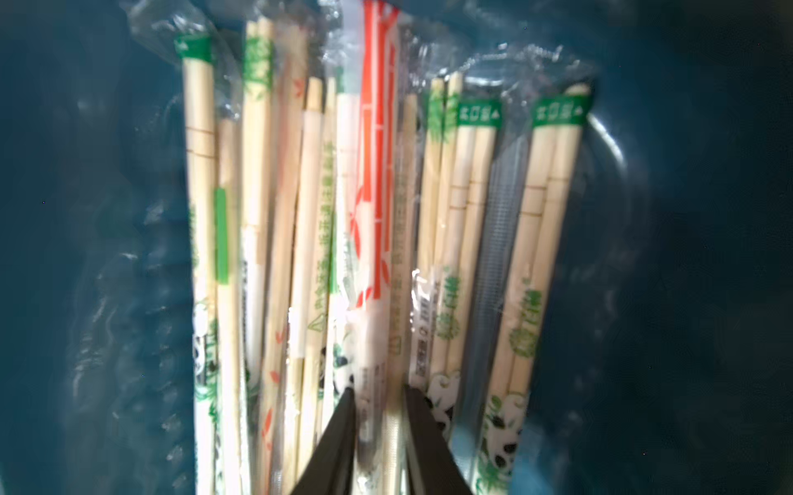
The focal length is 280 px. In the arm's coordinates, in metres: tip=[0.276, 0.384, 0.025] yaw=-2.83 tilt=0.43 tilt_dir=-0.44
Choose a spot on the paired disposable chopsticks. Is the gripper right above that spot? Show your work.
Paired disposable chopsticks: at (377, 193)
Spot straight below the gripper: (388, 405)
Gap right in the image: about 0.000 m
Gap up in the image: about 0.066 m
Image right, in the arm's axes = (cos(yaw), sin(yaw)) = (cos(-2.83), sin(-2.83)) = (-0.952, -0.307)
Image up, in the arm's axes = (-sin(yaw), cos(yaw)) = (0.307, -0.952)
Move = gap right * image right + gap up * image up = 0.000 * (-0.952, -0.307) + 0.066 * (0.307, -0.952) = (0.020, -0.063) m
Goal = tip + move = (0.276, 0.384) + (0.020, -0.063) = (0.296, 0.321) m
Distance to move = sqrt(0.020^2 + (-0.063)^2) = 0.066 m
Lined up (within 0.02 m)? 0.066 >= 0.02, so no
